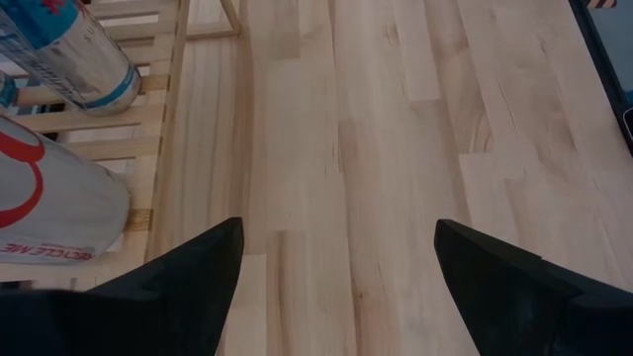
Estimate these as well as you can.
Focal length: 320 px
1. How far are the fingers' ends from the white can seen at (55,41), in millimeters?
Estimated at 195 millimeters.
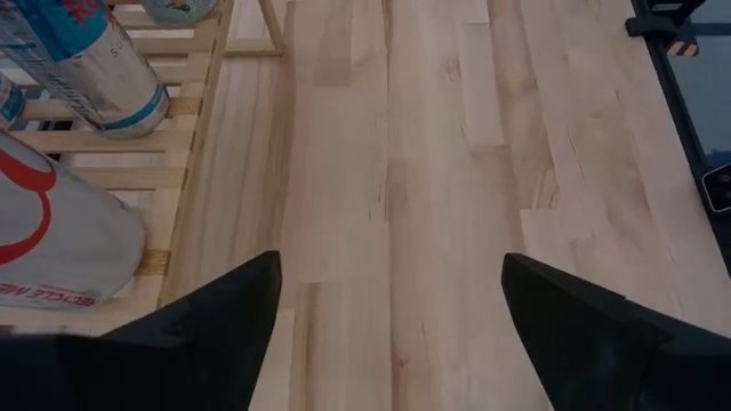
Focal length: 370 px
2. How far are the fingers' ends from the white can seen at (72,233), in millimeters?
Estimated at 141 millimeters.
